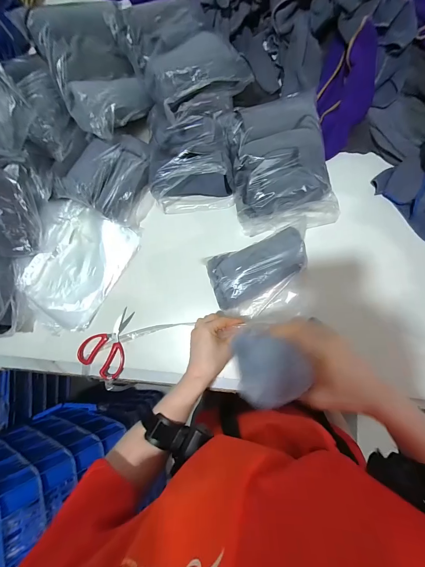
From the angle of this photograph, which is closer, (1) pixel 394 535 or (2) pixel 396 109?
(1) pixel 394 535

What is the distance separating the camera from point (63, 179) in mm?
507

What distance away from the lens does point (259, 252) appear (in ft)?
1.461

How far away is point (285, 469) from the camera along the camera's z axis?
0.850 ft

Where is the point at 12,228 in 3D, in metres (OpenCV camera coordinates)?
(-0.382, -0.106, 0.490)

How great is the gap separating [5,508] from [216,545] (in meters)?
0.678

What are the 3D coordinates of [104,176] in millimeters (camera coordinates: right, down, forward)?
(-213, -210, 503)

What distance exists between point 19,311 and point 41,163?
11.74 inches

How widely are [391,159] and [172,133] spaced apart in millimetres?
419

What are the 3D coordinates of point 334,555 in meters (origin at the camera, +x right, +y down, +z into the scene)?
(0.089, 0.198, 0.187)

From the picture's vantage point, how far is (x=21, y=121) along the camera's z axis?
1.445 ft

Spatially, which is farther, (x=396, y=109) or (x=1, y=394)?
(x=1, y=394)

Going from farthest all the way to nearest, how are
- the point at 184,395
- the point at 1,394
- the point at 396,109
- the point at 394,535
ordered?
the point at 1,394
the point at 396,109
the point at 184,395
the point at 394,535

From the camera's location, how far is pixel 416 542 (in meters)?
0.201

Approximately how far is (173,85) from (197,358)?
43.2 cm

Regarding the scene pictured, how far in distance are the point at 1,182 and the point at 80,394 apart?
100.5 centimetres

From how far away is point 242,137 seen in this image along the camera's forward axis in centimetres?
46.2

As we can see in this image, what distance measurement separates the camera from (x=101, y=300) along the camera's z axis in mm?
537

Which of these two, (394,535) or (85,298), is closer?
(394,535)

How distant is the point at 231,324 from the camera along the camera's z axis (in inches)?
17.24

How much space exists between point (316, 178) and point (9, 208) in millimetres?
558

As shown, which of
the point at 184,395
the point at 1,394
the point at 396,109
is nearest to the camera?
the point at 184,395

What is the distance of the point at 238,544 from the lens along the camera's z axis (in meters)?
0.181
